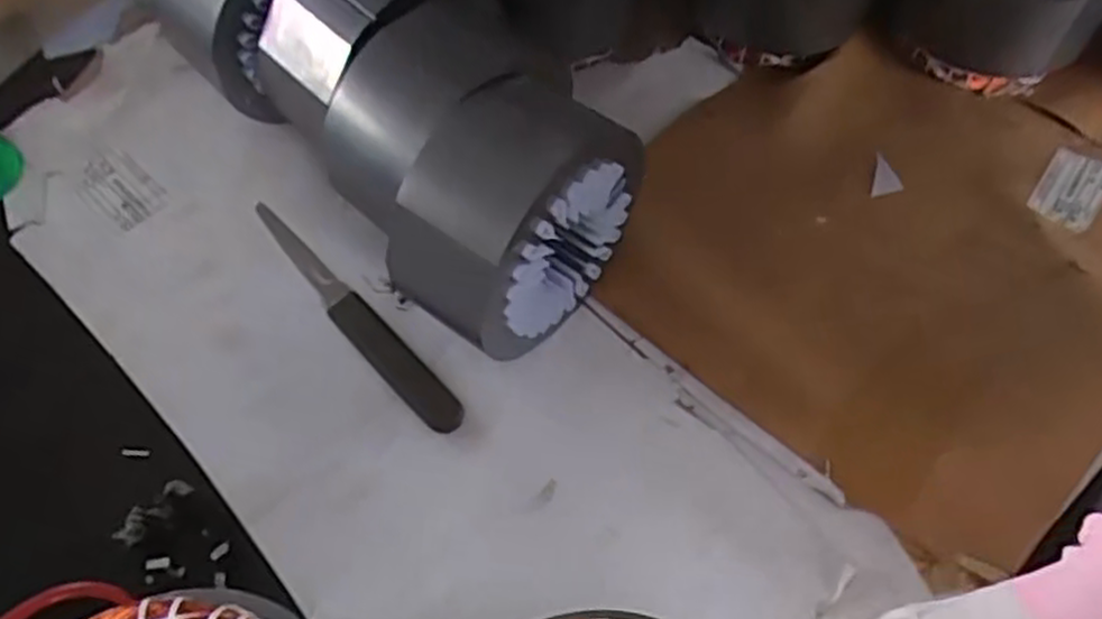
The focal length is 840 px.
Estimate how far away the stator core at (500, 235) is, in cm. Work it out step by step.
Edges: (579, 102), (446, 324)
Real size across the line of sight ~ 15.6 cm
Size in the image = sqrt((579 - 446)**2 + (324 - 102)**2) = 259 px
Distance = focal length * real size / size in the image = 840 * 15.6 / 259 = 50.6 cm
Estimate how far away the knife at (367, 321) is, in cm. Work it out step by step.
Edges: (256, 211), (459, 427)
Real size across the line of sight ~ 19.3 cm
Size in the image = sqrt((459 - 256)**2 + (427 - 211)**2) = 296 px
Distance = focal length * real size / size in the image = 840 * 19.3 / 296 = 54.8 cm
